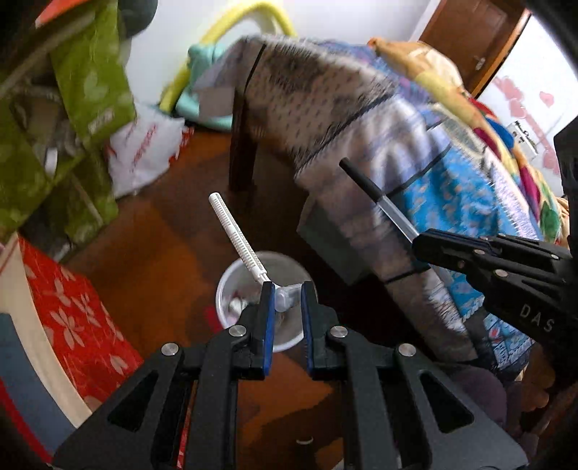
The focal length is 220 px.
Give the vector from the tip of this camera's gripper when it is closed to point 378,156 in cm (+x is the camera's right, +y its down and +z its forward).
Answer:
(11.3, -13.2, 12.4)

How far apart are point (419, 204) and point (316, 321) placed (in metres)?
0.25

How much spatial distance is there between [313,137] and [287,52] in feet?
0.49

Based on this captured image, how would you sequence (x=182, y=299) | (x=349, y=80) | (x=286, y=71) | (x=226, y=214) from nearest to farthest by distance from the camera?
(x=226, y=214) → (x=349, y=80) → (x=286, y=71) → (x=182, y=299)

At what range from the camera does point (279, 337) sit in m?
0.44

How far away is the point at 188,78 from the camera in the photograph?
0.67 meters

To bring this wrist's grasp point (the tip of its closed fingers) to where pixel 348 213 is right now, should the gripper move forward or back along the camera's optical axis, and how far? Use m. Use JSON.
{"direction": "forward", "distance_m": 0.179}

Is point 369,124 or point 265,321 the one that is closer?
point 265,321

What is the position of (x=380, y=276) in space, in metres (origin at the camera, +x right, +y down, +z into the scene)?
(0.147, 0.070, 0.332)

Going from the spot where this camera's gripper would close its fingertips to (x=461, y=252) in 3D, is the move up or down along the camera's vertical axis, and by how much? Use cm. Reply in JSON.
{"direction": "up", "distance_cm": 2.4}

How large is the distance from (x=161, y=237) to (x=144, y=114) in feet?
1.23

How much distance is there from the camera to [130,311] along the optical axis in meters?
0.45

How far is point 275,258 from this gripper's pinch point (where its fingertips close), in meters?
0.29

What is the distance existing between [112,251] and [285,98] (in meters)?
0.62

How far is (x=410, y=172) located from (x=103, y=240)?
0.78 meters

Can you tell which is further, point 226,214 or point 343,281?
point 343,281

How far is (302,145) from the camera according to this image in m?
0.32

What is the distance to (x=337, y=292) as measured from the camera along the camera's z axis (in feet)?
2.02

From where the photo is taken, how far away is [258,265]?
144mm

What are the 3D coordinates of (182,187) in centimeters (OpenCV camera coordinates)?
(-34.9, -15.0, 65.6)

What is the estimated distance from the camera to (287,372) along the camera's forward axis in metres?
0.49

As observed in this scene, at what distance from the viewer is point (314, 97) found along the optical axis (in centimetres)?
28.0

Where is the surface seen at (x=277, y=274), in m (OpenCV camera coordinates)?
(-0.025, 0.089, 0.472)

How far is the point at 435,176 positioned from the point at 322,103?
191 millimetres

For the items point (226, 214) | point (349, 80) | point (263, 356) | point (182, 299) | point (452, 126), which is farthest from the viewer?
point (182, 299)

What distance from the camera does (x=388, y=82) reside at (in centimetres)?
23.7

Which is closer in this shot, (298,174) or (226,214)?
(226,214)
